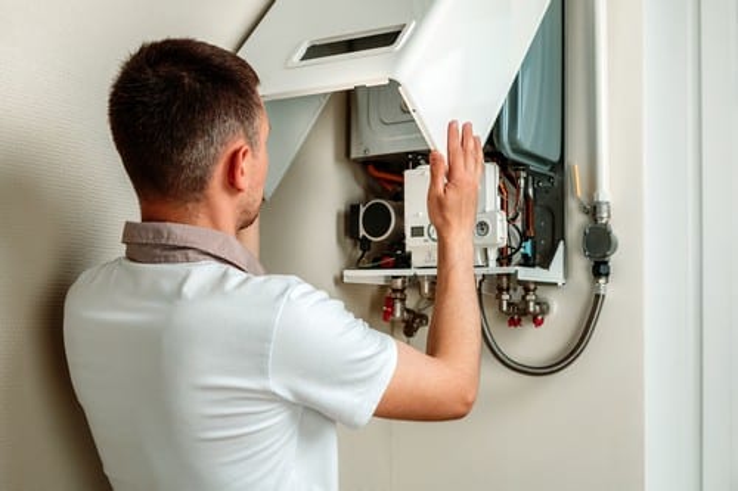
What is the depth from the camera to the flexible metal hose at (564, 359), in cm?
181.4
